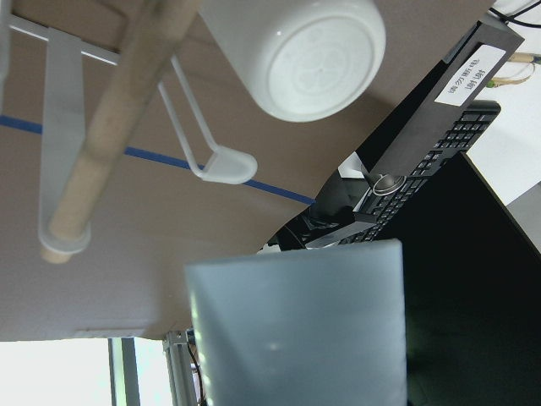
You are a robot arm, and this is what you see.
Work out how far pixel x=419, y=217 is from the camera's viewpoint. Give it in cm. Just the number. 50.4
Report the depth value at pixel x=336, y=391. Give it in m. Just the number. 0.108
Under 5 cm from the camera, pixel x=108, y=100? no
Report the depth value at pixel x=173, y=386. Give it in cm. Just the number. 63.5
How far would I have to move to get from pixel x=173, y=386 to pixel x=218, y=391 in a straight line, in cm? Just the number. 59.6
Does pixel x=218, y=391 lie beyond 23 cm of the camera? no
